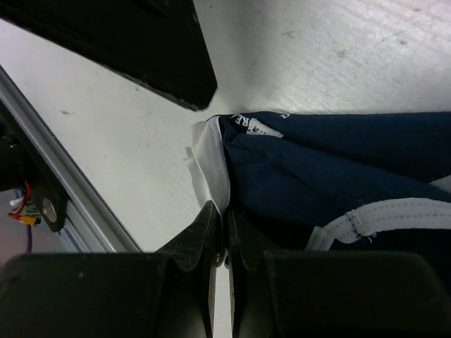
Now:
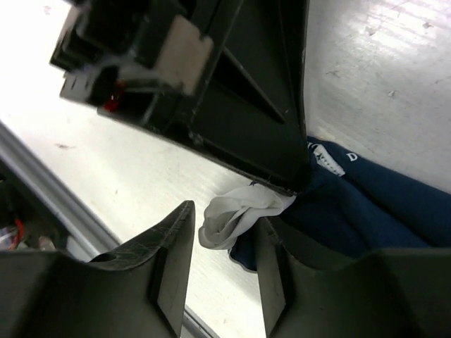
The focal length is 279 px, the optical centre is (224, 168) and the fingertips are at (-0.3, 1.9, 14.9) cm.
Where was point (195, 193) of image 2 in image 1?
[169, 159]
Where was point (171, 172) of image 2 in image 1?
[150, 137]
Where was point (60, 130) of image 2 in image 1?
[63, 96]
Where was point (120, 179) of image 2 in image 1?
[109, 144]
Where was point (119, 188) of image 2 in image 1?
[108, 153]
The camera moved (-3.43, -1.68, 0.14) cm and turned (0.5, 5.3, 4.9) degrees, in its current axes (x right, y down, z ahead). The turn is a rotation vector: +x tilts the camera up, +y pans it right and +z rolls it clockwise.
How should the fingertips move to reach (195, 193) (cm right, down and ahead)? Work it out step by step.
Match in image 1: (169, 159)
Lens distortion: small
Without the rotation = (169, 159) rotated by (-0.5, -5.3, -4.9) degrees = (141, 167)
Shift in x = 141 - 195 = -54 px
Pixels from centre = 141 - 224 = -83 px
Depth = (focal length * move right - pixels from centre * move ahead) / shift = (279 * (-3.43) - (-83) * 0.14) / (-54) = (-956.97 - (-11.62)) / (-54) = -945.35 / (-54) = 17.5 cm
Right of the camera = (x - centre x) * depth / focal length = (195 - 224) * 17.5 / 279 = -1.8 cm
Down from the camera = (y - centre y) * depth / focal length = (193 - 168) * 17.5 / 279 = 1.6 cm
Offset = (right, down, depth) - fingertips = (-1.8, 1.6, 17.5) - (-0.3, 1.9, 14.9) = (-1.5, -0.3, 2.6) cm
Between the fingers? no
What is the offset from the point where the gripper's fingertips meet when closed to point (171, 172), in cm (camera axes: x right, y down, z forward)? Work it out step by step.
Match in image 1: (150, 137)
Lens distortion: small
Without the rotation = (150, 137) rotated by (-0.5, -5.3, -4.9) degrees = (119, 146)
Shift in x = 119 - 171 = -52 px
Pixels from centre = 119 - 224 = -105 px
Depth = (focal length * move right - pixels from centre * move ahead) / shift = (279 * (-3.43) - (-105) * 0.14) / (-52) = (-956.97 - (-14.7)) / (-52) = -942.27 / (-52) = 18.1 cm
Right of the camera = (x - centre x) * depth / focal length = (171 - 224) * 18.1 / 279 = -3.4 cm
Down from the camera = (y - centre y) * depth / focal length = (172 - 168) * 18.1 / 279 = 0.3 cm
Offset = (right, down, depth) - fingertips = (-3.4, 0.3, 18.1) - (-0.3, 1.9, 14.9) = (-3.1, -1.6, 3.2) cm
Between the fingers? no
